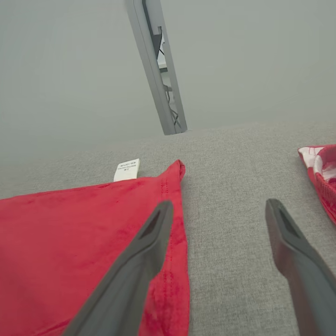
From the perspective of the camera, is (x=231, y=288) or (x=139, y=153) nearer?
(x=231, y=288)

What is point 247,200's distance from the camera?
0.203 m

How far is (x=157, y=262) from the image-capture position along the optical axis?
0.081 m

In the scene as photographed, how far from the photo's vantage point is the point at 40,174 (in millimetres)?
353

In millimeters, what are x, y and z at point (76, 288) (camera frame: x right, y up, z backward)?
(-63, -85, -169)

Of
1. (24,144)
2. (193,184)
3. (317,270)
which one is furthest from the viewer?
(24,144)

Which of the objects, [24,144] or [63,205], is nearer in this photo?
[63,205]

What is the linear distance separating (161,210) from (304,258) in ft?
0.185

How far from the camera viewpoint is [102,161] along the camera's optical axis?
346mm

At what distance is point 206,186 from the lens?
0.776 feet

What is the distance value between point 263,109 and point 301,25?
21.7 centimetres

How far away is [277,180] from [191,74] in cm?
47.9

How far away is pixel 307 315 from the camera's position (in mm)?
53

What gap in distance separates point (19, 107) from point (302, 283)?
788mm

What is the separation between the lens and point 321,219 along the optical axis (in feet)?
0.542

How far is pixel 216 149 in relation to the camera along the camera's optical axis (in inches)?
12.02

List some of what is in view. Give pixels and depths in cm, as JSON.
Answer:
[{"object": "metal post", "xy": [156, 70], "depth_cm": 62.5}]

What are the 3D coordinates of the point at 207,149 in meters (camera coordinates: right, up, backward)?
(0.053, 0.025, -0.311)
